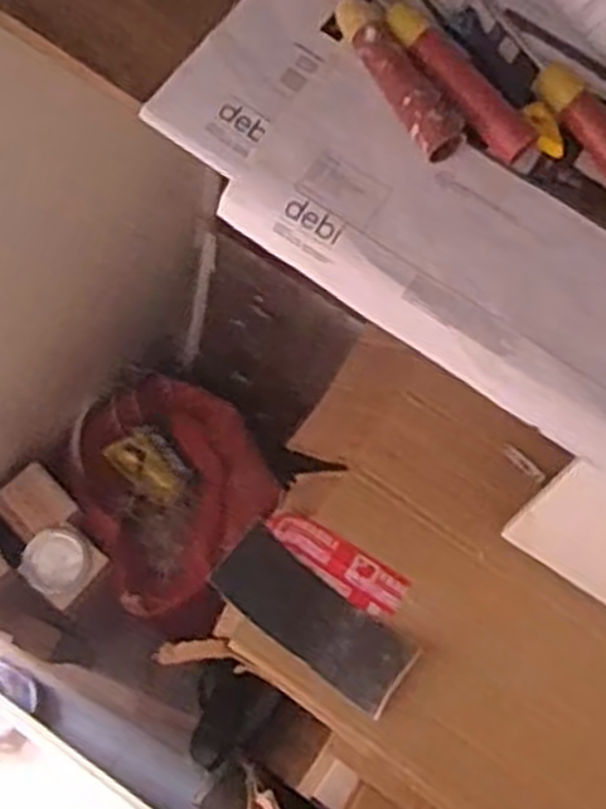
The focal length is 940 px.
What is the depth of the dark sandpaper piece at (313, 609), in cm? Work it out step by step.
Endpoints: (229, 553), (399, 686)
True size: about 24.3 cm
Apparent size = sqrt((399 - 229)^2 + (686 - 553)^2) = 216 px
Depth = focal length * true size / apparent size = 940 * 24.3 / 216 = 105.8 cm
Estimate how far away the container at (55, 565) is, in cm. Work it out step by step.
Endpoints: (19, 561), (92, 561)
True size: about 11.2 cm
Apparent size = 92 - 19 = 73 px
Depth = focal length * true size / apparent size = 940 * 11.2 / 73 = 144.2 cm
